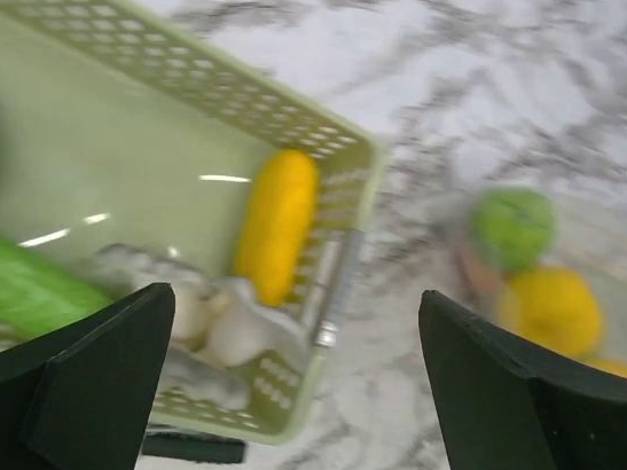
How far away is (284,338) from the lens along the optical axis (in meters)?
0.257

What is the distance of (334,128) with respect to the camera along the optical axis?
0.994 ft

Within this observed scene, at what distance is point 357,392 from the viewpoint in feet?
1.265

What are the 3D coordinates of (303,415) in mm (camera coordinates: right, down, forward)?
(-6, 112, 276)

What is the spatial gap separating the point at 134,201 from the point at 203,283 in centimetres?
9.8

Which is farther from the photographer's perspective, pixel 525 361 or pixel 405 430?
pixel 405 430

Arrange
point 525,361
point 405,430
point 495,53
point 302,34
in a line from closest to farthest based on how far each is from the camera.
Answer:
point 525,361, point 302,34, point 405,430, point 495,53

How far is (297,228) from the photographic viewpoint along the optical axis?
0.315m

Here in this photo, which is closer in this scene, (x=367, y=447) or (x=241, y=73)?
(x=241, y=73)

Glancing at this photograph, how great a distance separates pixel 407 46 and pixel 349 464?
38.0cm

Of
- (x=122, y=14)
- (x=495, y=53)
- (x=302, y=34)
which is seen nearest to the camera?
(x=122, y=14)

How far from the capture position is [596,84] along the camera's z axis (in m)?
0.535

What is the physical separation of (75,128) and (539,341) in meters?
0.373

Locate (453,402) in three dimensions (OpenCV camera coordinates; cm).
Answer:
(3.5, 4.2, 11.1)

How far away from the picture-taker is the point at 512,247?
355 mm

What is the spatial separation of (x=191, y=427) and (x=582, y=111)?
0.533 metres

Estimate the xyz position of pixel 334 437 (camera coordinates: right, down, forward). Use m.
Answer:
(0.017, 0.171, 0.375)

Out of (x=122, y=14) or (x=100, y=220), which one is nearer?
(x=122, y=14)

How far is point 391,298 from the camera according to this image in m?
0.403

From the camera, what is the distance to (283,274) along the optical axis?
31.1cm

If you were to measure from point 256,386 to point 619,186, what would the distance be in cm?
50.4

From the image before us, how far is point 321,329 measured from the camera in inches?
11.18

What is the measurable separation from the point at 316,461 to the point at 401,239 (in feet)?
0.672
